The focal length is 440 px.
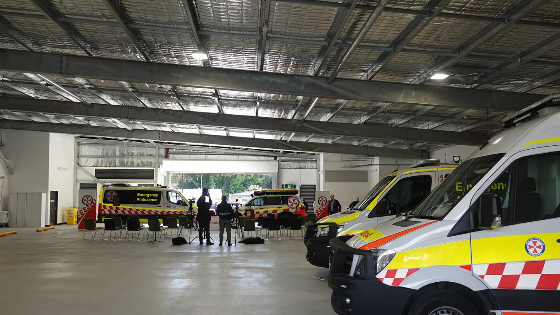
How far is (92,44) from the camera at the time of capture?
372 inches

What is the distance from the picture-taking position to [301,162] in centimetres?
2936

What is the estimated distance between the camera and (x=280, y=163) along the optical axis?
28984 mm

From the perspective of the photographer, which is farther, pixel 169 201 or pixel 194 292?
pixel 169 201

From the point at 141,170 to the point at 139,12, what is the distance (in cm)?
1985

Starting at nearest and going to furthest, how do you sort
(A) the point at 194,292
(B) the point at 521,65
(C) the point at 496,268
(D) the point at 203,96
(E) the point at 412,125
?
1. (C) the point at 496,268
2. (A) the point at 194,292
3. (B) the point at 521,65
4. (D) the point at 203,96
5. (E) the point at 412,125

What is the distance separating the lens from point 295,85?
34.3 ft

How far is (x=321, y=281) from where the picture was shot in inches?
307

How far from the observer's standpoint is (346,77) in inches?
433

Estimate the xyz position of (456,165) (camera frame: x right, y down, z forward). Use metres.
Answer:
(3.09, 0.13, 7.79)

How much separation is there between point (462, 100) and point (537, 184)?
23.5ft

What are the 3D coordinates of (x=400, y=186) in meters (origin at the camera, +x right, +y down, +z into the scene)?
(2.13, 0.51, 7.84)

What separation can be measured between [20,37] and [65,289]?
17.6 ft

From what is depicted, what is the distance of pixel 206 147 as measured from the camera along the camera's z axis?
27.6 metres

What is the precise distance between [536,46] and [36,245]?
46.3ft

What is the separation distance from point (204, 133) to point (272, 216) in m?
5.20

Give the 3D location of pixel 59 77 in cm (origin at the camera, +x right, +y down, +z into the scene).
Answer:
(-606, -220, 1220)

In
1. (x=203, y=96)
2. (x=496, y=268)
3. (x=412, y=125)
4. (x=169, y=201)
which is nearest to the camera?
(x=496, y=268)

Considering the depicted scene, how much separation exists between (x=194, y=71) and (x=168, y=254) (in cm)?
473

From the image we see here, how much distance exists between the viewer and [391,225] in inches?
183

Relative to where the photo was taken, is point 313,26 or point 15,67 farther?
point 15,67

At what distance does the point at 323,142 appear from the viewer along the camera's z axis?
22641 millimetres

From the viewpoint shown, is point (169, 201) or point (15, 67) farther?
point (169, 201)
